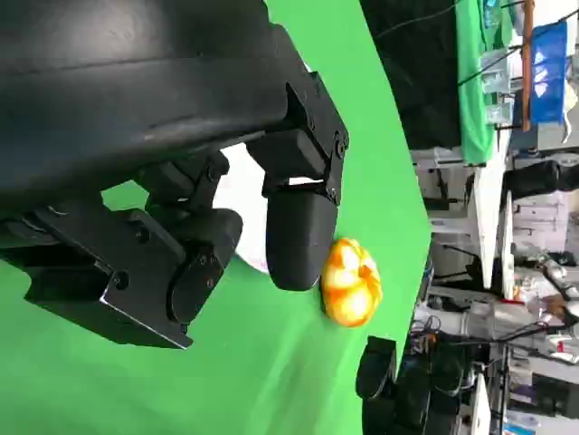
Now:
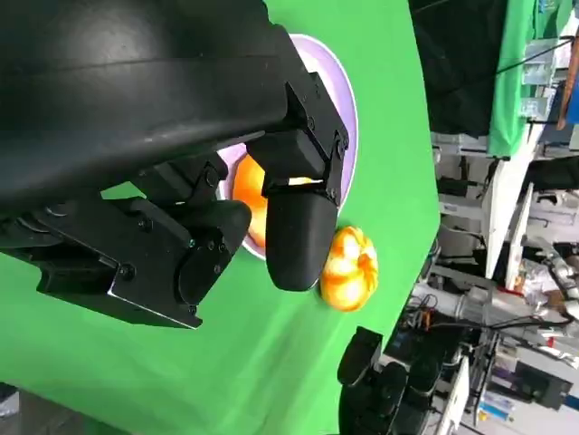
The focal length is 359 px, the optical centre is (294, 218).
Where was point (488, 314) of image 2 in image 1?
[493, 327]
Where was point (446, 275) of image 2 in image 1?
[444, 295]
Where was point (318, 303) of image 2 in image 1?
[325, 323]
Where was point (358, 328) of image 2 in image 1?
[369, 338]
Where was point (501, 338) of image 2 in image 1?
[511, 351]
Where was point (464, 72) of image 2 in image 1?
[428, 89]
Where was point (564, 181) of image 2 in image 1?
[539, 186]
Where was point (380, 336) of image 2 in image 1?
[393, 343]
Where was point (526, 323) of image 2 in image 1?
[533, 330]
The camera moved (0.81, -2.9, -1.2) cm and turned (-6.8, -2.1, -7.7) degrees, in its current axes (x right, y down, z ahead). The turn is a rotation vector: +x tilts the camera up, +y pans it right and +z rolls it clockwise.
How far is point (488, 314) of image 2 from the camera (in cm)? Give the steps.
Match in image 1: (493, 327)
Lens distortion: small
Without the rotation = (493, 327) rotated by (6.8, 2.1, 7.7) degrees = (490, 310)
Shift in y = 310 - 314 = -4 px, too small to triangulate
Depth by eye ≈ 280.7 cm
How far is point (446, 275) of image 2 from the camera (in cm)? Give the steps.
Match in image 1: (444, 295)
Lens distortion: small
Without the rotation = (444, 295) rotated by (6.8, 2.1, 7.7) degrees = (447, 272)
Shift in y = 272 - 275 = -3 px, too small to triangulate
Depth by eye ≈ 339.3 cm
